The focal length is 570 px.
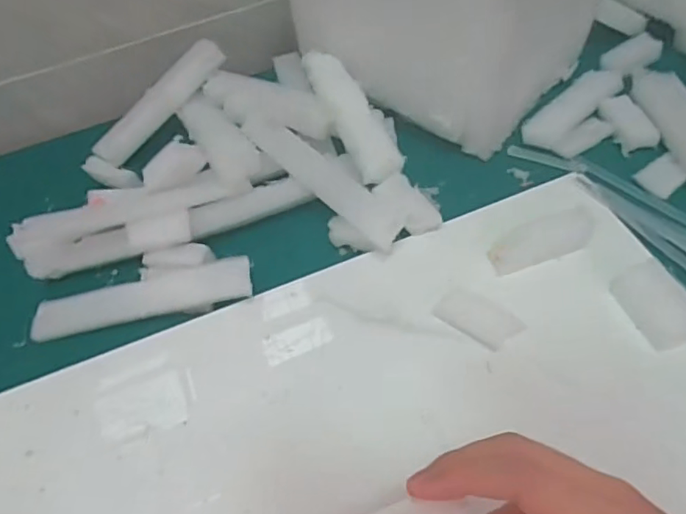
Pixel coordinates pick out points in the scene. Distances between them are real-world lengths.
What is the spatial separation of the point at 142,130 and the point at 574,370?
0.42 m

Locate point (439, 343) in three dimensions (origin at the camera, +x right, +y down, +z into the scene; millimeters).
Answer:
(68, 61, 398)

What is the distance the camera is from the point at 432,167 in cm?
51.0

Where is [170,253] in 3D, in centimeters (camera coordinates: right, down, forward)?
(-13.3, -0.3, 44.3)

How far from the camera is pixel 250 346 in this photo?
1.335ft

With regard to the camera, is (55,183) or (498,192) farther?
(55,183)

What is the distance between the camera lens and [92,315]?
1.472 feet

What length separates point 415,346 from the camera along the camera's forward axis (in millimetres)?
399

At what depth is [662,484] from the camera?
334mm

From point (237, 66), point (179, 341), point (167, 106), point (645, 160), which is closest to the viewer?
point (179, 341)

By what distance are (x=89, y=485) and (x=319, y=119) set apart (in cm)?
31.6

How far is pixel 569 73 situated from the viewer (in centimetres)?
54.9

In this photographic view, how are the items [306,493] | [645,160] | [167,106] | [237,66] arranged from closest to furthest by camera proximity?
[306,493]
[645,160]
[167,106]
[237,66]

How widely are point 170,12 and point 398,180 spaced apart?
1.169ft

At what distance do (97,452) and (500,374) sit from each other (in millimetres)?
271

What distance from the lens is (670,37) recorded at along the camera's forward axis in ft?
1.85

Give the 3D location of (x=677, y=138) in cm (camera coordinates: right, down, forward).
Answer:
(29.1, -10.3, 48.7)

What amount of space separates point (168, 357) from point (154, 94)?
0.856 ft

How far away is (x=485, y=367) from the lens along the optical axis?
386 mm

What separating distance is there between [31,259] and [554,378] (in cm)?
39.4

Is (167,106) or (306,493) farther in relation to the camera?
(167,106)

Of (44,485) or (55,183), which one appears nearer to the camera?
(44,485)

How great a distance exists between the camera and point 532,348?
1.277ft
